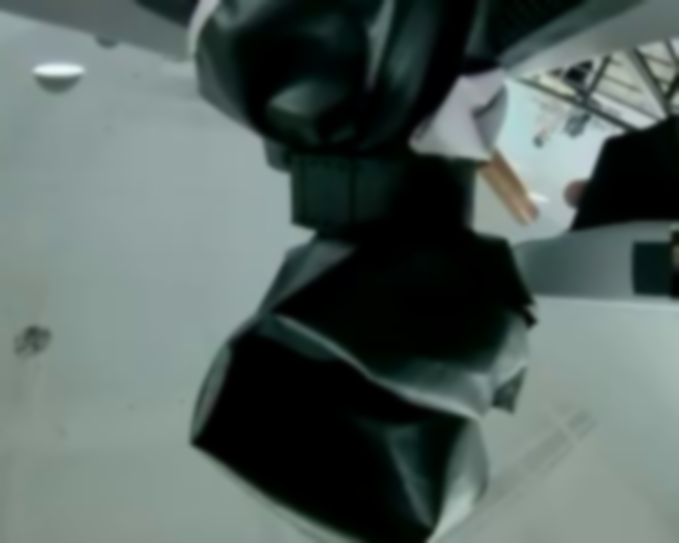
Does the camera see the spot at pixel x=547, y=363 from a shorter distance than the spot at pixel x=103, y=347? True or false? false
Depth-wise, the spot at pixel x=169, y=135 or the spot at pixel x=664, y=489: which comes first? The spot at pixel x=664, y=489 sits closer.
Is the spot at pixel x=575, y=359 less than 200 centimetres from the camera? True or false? false
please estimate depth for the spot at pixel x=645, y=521 Roughly 189 centimetres from the viewpoint.
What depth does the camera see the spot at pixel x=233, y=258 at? About 331 centimetres from the camera.
